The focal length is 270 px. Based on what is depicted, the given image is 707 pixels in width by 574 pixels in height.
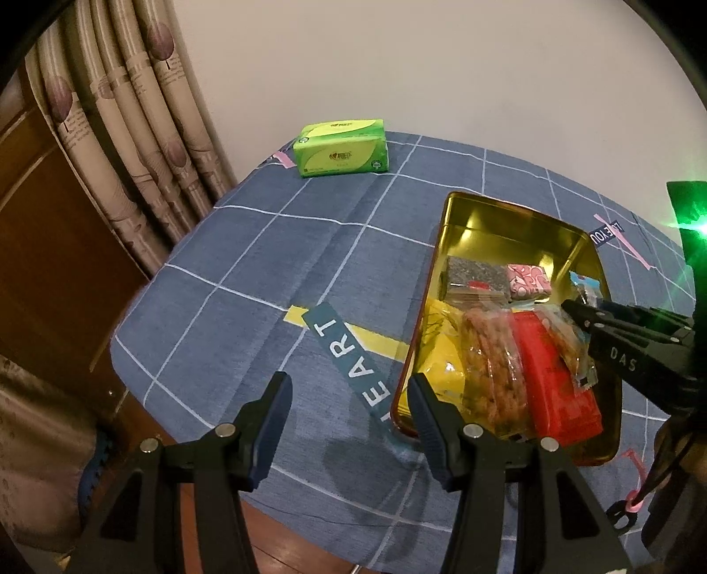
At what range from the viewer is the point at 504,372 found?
13.7 cm

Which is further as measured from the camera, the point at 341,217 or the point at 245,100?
the point at 245,100

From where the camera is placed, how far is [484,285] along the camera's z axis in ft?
0.681

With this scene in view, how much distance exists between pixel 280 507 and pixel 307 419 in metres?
0.075

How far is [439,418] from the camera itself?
8.1 centimetres

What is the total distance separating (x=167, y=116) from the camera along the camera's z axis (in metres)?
0.483

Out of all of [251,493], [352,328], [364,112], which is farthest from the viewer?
[364,112]

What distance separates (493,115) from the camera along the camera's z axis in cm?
34.6

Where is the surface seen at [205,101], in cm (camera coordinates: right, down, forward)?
(-41.6, -59.3, 54.3)

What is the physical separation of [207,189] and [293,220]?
0.619 metres

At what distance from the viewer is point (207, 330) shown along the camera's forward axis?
248 millimetres

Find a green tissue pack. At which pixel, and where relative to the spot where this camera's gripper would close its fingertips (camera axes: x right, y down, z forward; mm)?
[340,147], offset (-11, -256, 207)

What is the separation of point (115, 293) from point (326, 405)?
2.542 ft

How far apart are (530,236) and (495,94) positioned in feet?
0.978

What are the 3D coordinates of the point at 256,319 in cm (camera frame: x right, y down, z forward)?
(-8.7, 1.4, 24.7)

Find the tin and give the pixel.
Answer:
[446, 247]

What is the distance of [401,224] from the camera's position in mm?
296

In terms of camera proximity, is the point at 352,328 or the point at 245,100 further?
the point at 245,100

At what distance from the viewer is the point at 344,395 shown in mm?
199
